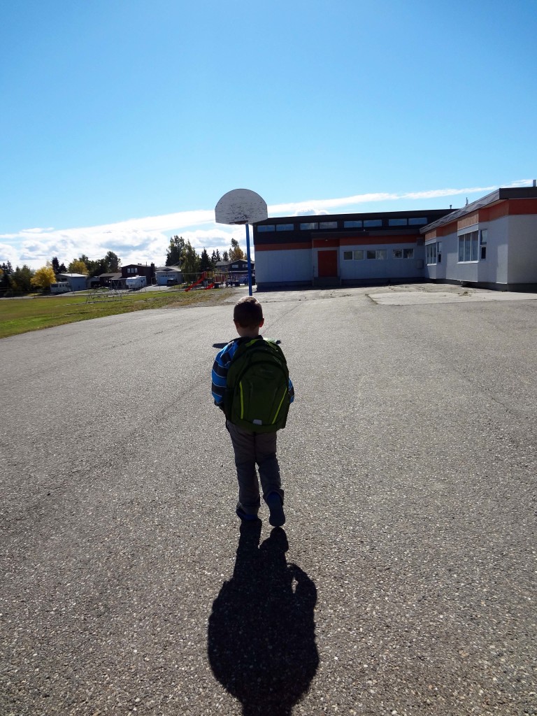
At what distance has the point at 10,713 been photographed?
6.61ft

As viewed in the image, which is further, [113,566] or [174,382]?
[174,382]

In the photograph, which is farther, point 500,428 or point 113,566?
point 500,428

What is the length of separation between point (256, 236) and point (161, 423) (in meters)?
36.3

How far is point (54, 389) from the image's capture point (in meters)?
7.91

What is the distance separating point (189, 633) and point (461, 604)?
1.37 metres

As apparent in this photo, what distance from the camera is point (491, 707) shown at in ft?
6.34

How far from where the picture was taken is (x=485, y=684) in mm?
2031

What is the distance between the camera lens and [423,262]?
3681 centimetres

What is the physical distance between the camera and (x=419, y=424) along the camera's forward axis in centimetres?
523

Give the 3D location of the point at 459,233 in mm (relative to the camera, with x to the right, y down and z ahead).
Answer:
(10273, -6704, 26406)

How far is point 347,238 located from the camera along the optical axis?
3681cm

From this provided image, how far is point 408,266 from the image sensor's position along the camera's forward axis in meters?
37.2

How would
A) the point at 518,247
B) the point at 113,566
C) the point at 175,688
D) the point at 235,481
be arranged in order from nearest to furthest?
the point at 175,688 < the point at 113,566 < the point at 235,481 < the point at 518,247

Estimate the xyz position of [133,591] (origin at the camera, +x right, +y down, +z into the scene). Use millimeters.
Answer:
(-748, 1299, 2730)

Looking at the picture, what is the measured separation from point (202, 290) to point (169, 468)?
3930 cm

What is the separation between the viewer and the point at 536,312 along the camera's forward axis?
13320 millimetres

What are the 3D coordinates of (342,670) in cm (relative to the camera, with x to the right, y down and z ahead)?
(32, 136, 213)

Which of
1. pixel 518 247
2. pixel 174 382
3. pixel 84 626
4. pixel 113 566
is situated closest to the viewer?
pixel 84 626

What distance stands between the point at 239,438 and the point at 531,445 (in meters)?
2.81

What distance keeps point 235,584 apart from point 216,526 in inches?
26.0

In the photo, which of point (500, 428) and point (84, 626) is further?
point (500, 428)

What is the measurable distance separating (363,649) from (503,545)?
124 cm
